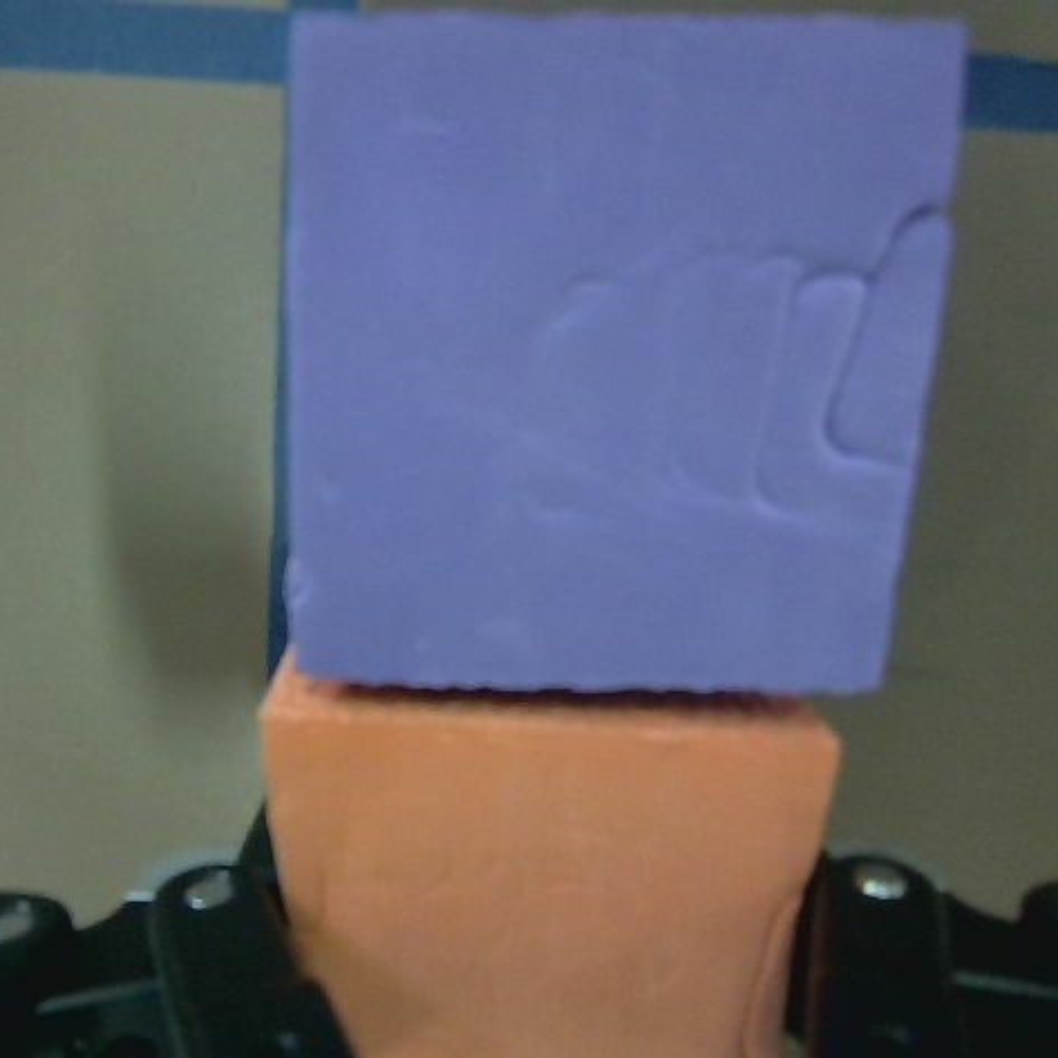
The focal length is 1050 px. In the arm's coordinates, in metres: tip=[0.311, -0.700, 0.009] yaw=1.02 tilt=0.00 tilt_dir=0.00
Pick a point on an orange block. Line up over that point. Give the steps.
Orange block: pixel (537, 882)
Going straight down, the gripper lands at: (514, 786)
Gap right in the picture ≈ 0.001 m
Gap up in the picture ≈ 0.014 m, ignoring height (the point only appears below the landing spot because of the viewpoint)
Picture right, in the arm's axes = (cos(yaw), sin(yaw)) = (cos(1.02), sin(1.02)) = (0.523, 0.852)
Picture up, in the arm's axes = (-sin(yaw), cos(yaw)) = (-0.852, 0.523)
Move = gap right × picture right + gap up × picture up = 0.001 × (0.523, 0.852) + 0.014 × (-0.852, 0.523) = (-0.011, 0.008) m
New position = tip + move = (0.311, -0.700) + (-0.011, 0.008) = (0.300, -0.692) m
Length of the move = √((-0.011)² + 0.008²) = 0.014 m
Lined up to begin with (within 0.02 m)? 0.014 < 0.02, so yes
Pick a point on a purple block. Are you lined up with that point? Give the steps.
Purple block: pixel (616, 267)
Going straight down, the gripper lands at: (514, 786)
Gap right in the picture ≈ 0.007 m
Gap up in the picture ≈ 0.075 m
Picture right, in the arm's axes = (cos(yaw), sin(yaw)) = (cos(1.02), sin(1.02)) = (0.523, 0.852)
Picture up, in the arm's axes = (-sin(yaw), cos(yaw)) = (-0.852, 0.523)
Move = gap right × picture right + gap up × picture up = 0.007 × (0.523, 0.852) + 0.075 × (-0.852, 0.523) = (-0.060, 0.045) m
New position = tip + move = (0.311, -0.700) + (-0.060, 0.045) = (0.251, -0.655) m
Length of the move = √((-0.060)² + 0.045²) = 0.075 m
Lined up (within 0.02 m)? 0.075 ≥ 0.02, so no
